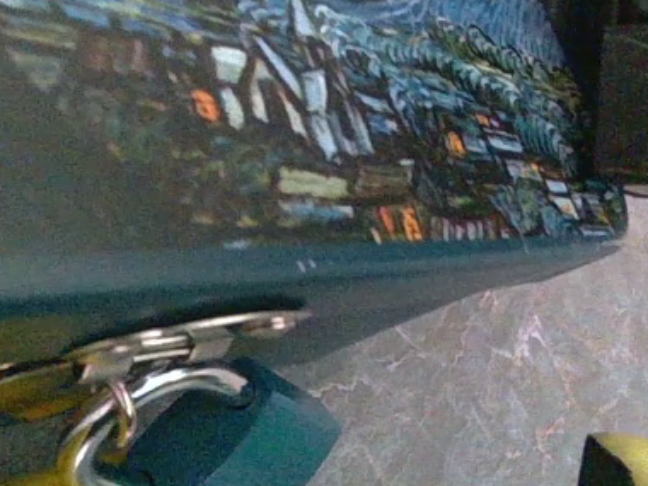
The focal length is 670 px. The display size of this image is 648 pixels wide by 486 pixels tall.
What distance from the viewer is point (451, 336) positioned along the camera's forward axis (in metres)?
0.191

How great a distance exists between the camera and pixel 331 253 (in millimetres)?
58

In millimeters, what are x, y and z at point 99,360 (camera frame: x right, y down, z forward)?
(-19, 10, 57)

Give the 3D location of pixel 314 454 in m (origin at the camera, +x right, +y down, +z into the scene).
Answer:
(-0.001, 0.027, 0.086)

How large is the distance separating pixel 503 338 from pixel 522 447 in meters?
0.033

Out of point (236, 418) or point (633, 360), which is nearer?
point (236, 418)

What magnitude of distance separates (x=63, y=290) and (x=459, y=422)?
154 mm

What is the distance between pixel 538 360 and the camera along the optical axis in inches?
8.60

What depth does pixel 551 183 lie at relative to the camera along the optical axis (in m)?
0.091

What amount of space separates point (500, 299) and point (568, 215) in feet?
0.428

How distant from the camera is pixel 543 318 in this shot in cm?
23.2

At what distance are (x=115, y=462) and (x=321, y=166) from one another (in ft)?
0.161

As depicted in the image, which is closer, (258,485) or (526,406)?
(258,485)

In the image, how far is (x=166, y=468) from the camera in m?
0.078

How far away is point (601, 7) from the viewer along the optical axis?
0.125 meters

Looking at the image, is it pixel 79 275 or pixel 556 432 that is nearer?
pixel 79 275

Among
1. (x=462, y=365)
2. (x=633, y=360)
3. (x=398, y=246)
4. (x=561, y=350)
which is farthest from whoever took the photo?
(x=633, y=360)

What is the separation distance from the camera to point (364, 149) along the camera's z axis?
6.7 cm

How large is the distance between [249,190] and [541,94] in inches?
2.49

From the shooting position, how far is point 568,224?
90 millimetres

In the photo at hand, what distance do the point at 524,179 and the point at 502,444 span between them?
0.123m

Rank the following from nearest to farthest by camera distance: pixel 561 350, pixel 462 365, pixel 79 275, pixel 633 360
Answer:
pixel 79 275, pixel 462 365, pixel 561 350, pixel 633 360

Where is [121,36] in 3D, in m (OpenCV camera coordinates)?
(-0.015, -0.016, 0.051)
